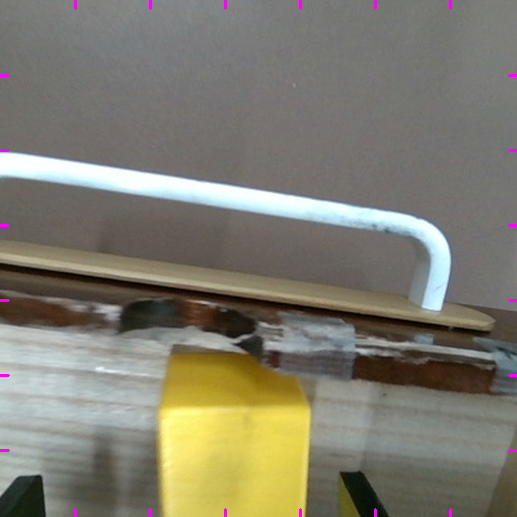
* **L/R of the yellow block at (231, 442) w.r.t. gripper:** right
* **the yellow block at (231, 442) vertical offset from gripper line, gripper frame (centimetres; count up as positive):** 2
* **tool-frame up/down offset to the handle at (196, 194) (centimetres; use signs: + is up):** 9
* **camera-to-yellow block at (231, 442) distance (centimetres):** 15
